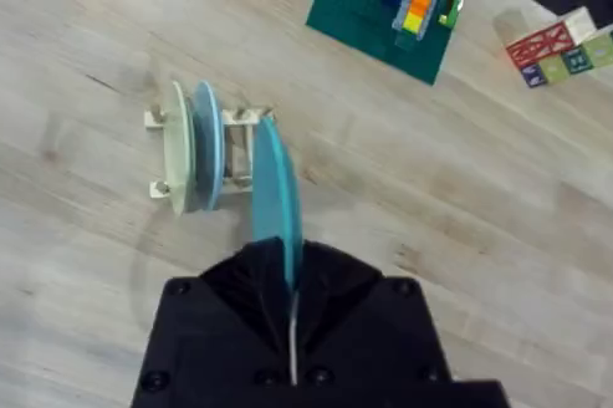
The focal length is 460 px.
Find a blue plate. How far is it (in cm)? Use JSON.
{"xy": [209, 125], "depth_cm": 36.4}
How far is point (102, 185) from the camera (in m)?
0.44
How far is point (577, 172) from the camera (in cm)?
56.9
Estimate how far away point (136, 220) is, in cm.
44.9
